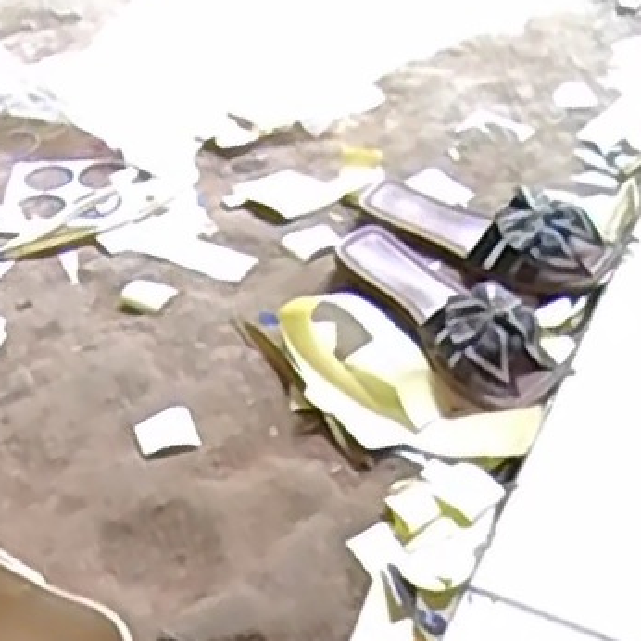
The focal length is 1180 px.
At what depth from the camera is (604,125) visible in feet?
4.267

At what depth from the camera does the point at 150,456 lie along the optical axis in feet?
3.198

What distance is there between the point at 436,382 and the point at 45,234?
0.452 meters

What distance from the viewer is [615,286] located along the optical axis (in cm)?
99.3

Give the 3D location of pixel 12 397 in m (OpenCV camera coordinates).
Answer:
(-0.278, 0.070, 1.055)

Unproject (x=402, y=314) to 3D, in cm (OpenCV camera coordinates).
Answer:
(7.3, -0.7, 108.2)

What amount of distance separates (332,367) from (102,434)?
207 millimetres

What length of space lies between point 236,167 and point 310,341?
30.8 centimetres

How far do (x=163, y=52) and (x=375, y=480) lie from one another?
831 millimetres

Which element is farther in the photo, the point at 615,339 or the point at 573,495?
the point at 615,339

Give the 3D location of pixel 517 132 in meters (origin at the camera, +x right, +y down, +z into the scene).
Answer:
(0.215, -0.207, 1.313)

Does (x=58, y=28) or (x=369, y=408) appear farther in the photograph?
(x=58, y=28)

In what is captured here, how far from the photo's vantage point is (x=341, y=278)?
3.674ft

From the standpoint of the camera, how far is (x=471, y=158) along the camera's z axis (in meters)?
1.278

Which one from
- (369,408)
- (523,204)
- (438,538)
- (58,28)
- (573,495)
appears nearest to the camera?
(573,495)

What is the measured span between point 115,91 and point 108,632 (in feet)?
2.878

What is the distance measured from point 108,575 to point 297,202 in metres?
0.496

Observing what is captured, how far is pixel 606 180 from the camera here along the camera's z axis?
1229mm

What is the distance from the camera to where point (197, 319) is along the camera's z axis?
111.0cm

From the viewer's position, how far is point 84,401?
3.352ft

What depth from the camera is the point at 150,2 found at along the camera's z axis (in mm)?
1601

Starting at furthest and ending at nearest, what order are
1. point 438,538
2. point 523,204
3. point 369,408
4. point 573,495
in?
point 523,204 → point 369,408 → point 438,538 → point 573,495
